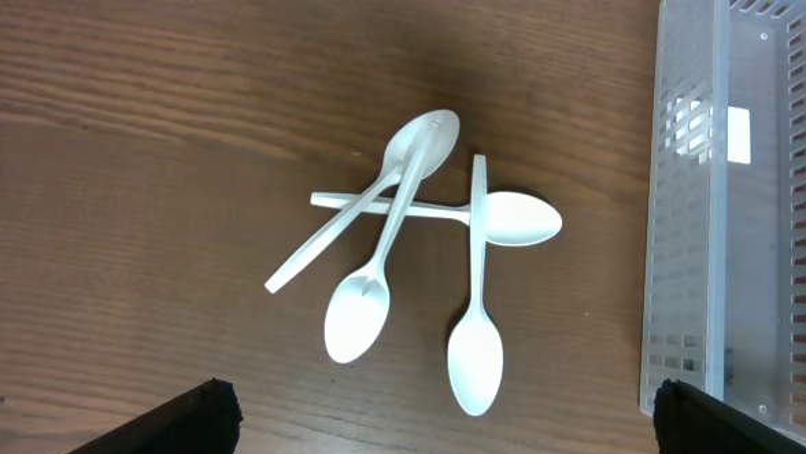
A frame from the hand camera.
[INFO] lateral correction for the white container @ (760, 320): right
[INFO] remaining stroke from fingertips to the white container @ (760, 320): 8 in
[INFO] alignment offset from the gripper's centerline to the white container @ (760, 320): right by 9 in / down by 5 in
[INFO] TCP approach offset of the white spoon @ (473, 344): 6 in
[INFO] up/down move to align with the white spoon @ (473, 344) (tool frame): down by 4 in
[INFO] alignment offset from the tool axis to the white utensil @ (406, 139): left by 1 in / up by 0 in
